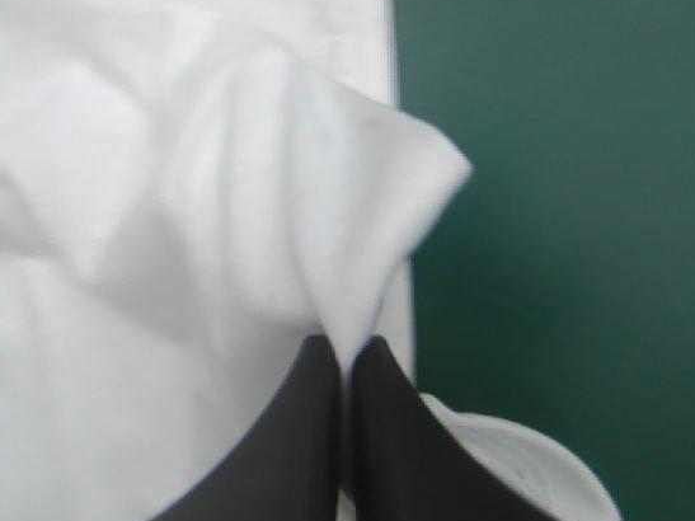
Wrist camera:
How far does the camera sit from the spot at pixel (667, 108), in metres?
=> ~0.184 m
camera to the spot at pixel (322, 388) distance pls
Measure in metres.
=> ~0.098 m
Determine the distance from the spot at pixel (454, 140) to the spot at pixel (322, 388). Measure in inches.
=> ~4.6 in
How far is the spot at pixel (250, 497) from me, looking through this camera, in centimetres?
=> ~7.1 cm
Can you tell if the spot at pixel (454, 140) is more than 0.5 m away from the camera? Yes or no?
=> No
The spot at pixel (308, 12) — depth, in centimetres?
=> ~21.1 cm
